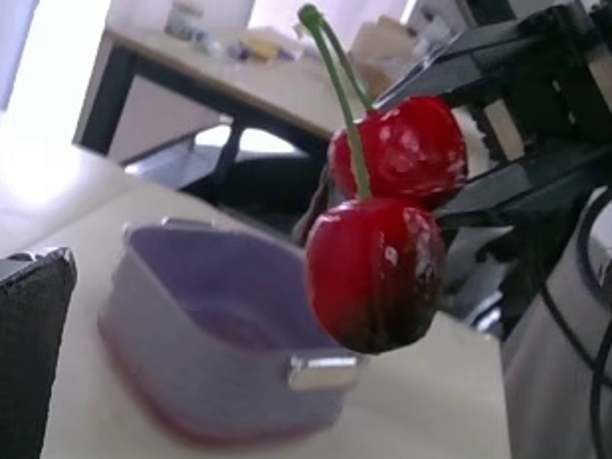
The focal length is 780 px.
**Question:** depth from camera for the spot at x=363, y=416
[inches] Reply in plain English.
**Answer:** That's 21.5 inches.

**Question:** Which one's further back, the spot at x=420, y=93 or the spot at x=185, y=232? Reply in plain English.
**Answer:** The spot at x=185, y=232, by depth.

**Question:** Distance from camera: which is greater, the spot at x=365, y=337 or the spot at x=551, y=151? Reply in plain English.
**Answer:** The spot at x=551, y=151 is the more distant one.

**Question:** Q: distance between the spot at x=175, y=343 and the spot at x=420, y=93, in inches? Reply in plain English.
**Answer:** It's about 10.4 inches.

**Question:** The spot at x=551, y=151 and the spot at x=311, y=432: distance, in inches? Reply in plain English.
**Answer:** Roughly 13.1 inches.

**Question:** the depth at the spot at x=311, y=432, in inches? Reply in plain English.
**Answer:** 19.8 inches or so.

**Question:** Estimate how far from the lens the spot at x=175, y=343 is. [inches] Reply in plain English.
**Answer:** Estimated at 16.7 inches.

